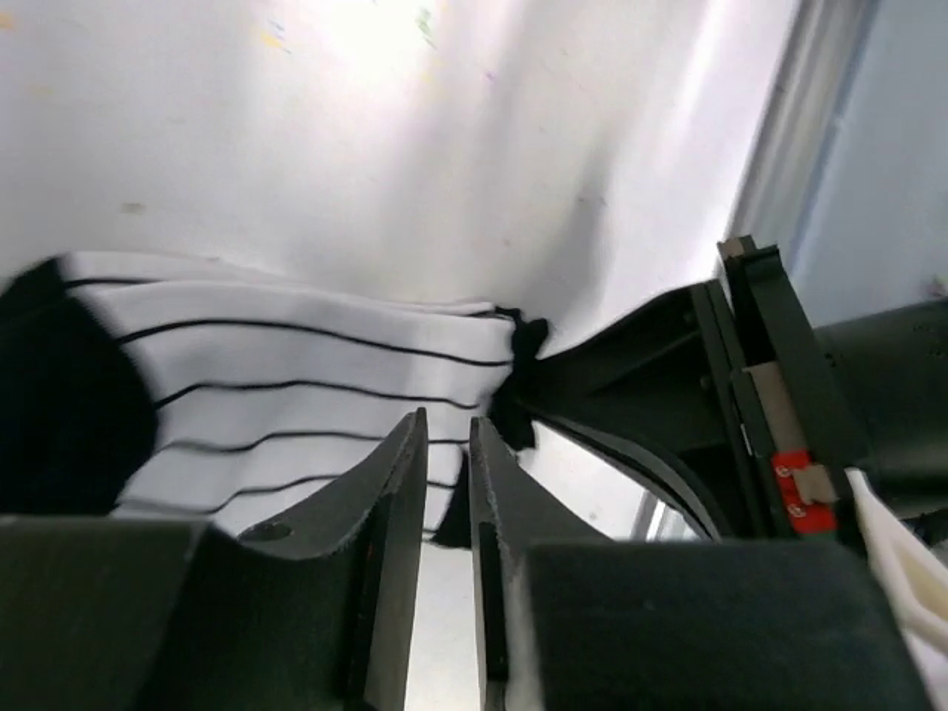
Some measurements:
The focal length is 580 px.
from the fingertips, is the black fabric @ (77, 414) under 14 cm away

Yes

